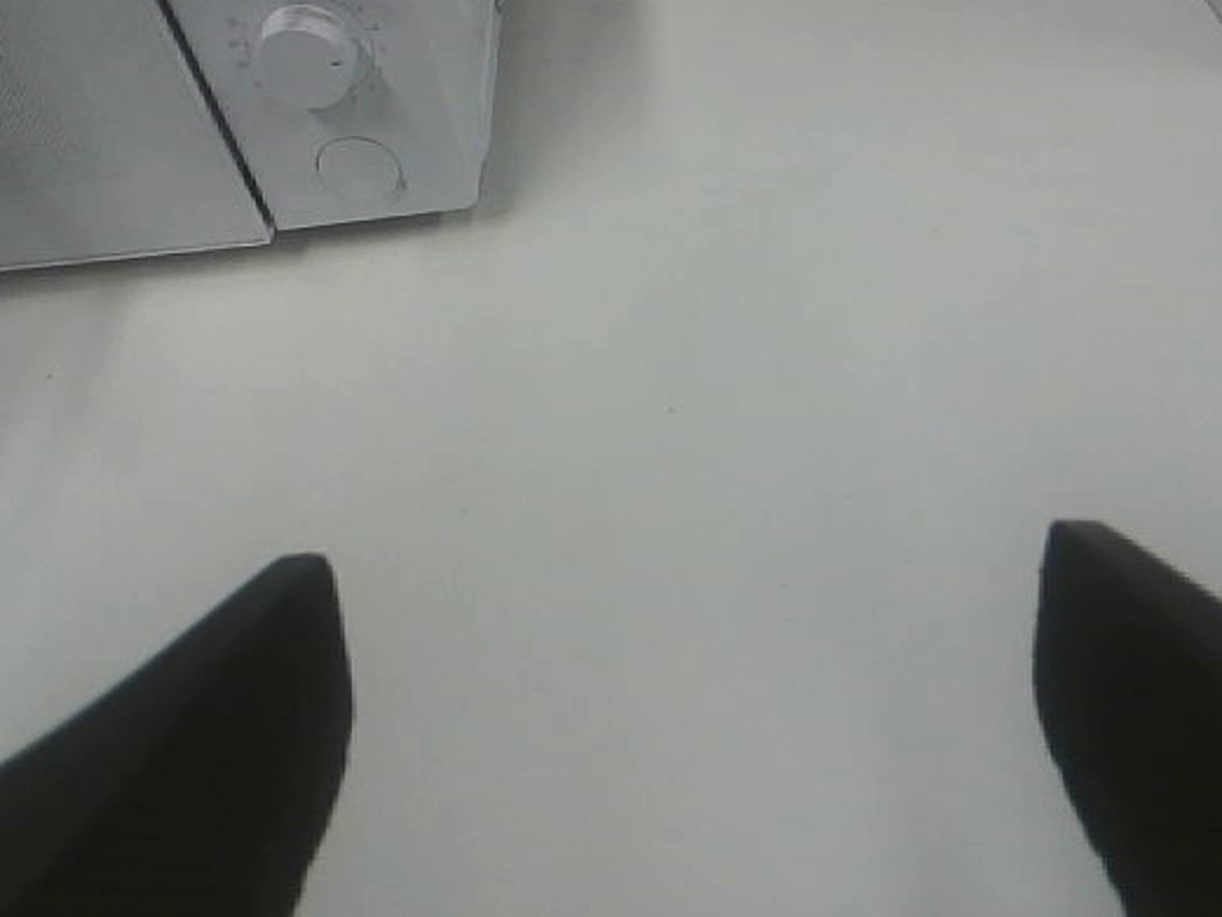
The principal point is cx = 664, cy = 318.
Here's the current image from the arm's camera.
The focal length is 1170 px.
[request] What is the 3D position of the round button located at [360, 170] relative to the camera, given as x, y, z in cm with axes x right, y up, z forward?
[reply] -12.8, 6.1, 49.1
